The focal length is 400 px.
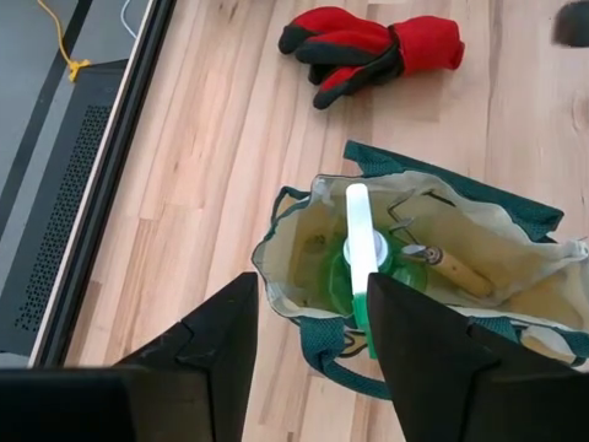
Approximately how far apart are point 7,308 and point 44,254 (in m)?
0.10

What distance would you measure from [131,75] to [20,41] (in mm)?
1624

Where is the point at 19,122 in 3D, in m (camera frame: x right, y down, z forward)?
(-1.086, -0.389, 1.513)

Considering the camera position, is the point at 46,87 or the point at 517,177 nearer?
the point at 517,177

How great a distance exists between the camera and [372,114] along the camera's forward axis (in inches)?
16.84

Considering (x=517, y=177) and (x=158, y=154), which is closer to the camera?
(x=517, y=177)

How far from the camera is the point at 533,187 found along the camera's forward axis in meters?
0.38

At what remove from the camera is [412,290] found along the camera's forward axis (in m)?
0.09

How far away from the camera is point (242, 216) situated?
0.41 meters

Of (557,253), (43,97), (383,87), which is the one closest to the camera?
(557,253)

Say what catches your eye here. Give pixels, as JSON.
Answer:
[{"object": "green spray bottle", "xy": [357, 252]}]

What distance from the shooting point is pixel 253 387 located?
0.36 meters

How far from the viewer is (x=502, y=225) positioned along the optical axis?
0.24m

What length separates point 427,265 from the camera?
10.44 inches

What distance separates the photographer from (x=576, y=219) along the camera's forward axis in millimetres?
371

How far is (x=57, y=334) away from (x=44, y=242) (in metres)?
0.29

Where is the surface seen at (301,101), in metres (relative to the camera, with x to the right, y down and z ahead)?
(0.007, -0.133, 0.444)

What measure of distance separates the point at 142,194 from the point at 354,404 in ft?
1.00
